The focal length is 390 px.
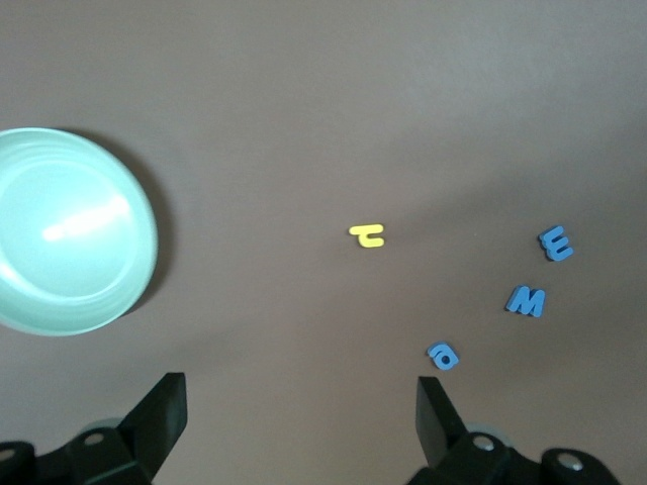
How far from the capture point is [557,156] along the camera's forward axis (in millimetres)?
413

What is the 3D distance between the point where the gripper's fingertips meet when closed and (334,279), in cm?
26.0

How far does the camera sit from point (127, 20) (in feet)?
1.177

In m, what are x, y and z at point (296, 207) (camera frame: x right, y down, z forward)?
(-0.031, -0.040, 0.404)

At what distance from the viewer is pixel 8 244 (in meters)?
0.385

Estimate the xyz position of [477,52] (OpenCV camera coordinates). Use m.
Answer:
(0.150, -0.193, 0.386)

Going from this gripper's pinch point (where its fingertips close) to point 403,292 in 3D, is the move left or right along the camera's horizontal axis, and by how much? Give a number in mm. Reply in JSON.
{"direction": "right", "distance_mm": 95}

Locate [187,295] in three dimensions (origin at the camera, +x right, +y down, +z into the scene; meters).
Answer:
(-0.147, 0.052, 0.414)

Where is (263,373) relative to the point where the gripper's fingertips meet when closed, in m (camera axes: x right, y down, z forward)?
(-0.060, 0.079, 0.273)

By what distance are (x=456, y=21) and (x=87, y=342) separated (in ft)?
1.644

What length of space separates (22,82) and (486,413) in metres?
0.603

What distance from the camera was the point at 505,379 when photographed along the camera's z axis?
461 millimetres

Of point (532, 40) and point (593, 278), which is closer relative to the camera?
point (532, 40)

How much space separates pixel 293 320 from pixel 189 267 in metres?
0.124

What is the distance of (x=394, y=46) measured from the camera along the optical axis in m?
0.379

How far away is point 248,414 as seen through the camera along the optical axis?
0.446 m

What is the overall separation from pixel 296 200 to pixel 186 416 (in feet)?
0.906

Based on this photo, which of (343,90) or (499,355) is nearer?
(343,90)

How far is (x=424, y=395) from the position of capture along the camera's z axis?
136 mm

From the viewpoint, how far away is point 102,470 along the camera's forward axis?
0.284 ft

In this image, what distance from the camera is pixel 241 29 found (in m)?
0.367

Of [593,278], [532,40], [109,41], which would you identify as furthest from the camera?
[593,278]

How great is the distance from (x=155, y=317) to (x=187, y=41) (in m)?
0.278

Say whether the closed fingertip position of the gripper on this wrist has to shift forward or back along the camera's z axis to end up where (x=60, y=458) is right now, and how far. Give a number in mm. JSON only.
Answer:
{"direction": "back", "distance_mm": 62}

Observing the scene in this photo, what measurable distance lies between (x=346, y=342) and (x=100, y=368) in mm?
270

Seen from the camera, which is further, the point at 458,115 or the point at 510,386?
the point at 510,386

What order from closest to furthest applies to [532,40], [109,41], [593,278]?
[109,41]
[532,40]
[593,278]
